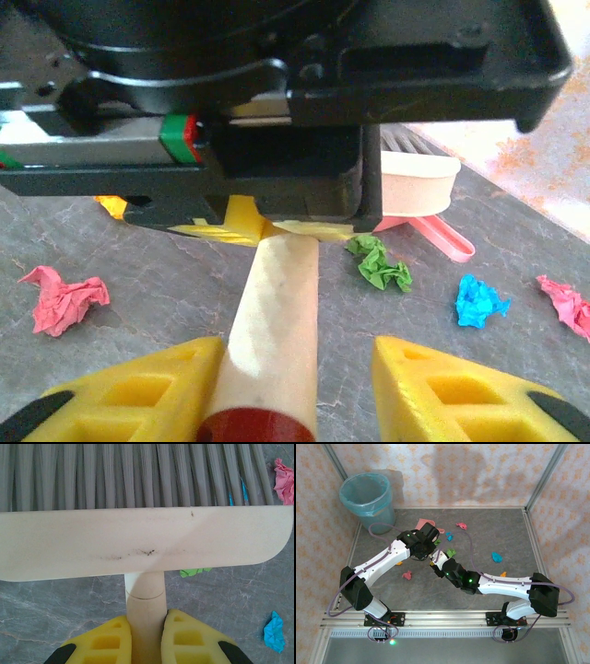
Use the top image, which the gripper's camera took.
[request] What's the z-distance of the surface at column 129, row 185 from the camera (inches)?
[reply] 2.6
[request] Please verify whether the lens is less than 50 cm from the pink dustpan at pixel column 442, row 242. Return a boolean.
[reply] true
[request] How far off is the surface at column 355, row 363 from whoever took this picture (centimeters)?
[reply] 29.4
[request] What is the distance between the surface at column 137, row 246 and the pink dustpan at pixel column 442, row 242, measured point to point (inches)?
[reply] 11.4
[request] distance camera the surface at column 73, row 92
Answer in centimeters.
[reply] 5.5
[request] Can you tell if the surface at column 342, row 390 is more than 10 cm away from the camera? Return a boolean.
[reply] true
